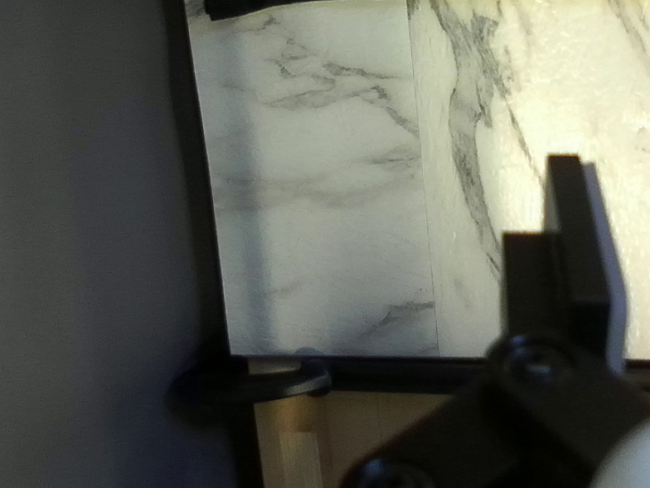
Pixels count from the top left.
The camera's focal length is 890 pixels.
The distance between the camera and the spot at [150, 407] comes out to 64.0 cm.
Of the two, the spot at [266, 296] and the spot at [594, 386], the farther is the spot at [266, 296].
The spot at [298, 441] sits 68.6 cm from the camera.
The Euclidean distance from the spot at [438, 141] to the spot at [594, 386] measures 49.0 cm.
